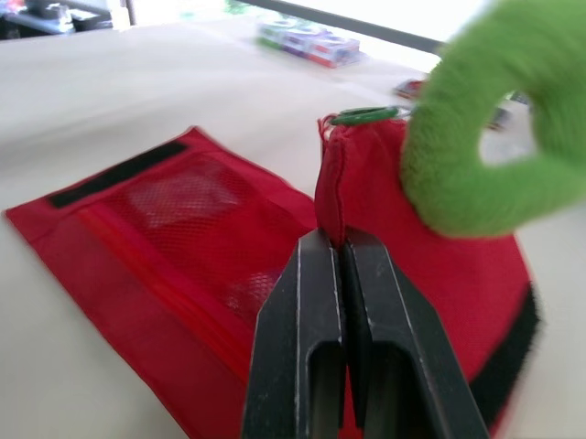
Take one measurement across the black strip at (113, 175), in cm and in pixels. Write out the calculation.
Actual size: about 12.3 cm
Edge pixels: (51, 203), (183, 144)
Size in pixels = sqrt((183 - 51)^2 + (203 - 144)^2) = 145 px
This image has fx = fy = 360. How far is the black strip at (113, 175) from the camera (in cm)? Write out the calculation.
Depth = focal length * actual size / size in pixels = 360 * 12.3 / 145 = 30.5 cm
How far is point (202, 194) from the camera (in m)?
0.29
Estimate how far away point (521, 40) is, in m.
0.11
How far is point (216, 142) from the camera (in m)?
0.36
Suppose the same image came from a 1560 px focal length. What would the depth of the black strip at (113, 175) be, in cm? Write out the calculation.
Depth = focal length * actual size / size in pixels = 1560 * 12.3 / 145 = 132.3 cm
